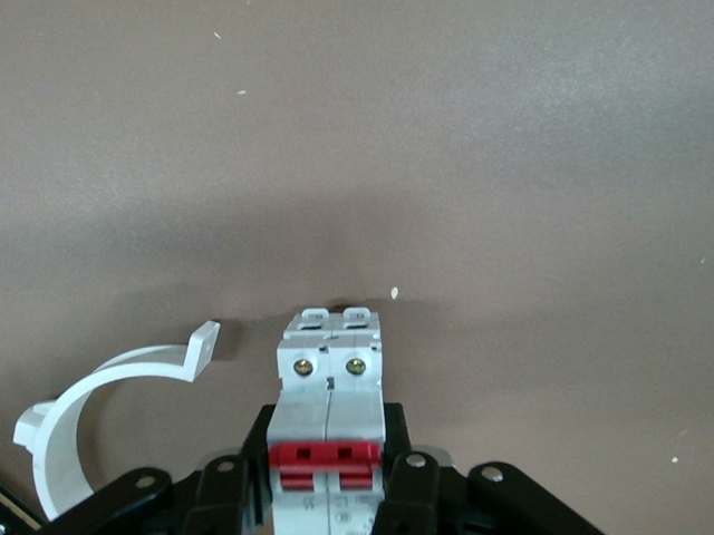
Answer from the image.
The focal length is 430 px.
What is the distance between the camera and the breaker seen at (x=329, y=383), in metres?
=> 0.152 m
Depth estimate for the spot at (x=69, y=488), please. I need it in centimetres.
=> 21.2 cm
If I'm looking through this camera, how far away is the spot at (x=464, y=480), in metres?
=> 0.113 m
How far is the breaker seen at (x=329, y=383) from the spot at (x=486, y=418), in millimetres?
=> 95 mm
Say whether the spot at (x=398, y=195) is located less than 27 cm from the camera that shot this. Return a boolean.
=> true
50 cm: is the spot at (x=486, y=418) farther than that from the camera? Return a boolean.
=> false
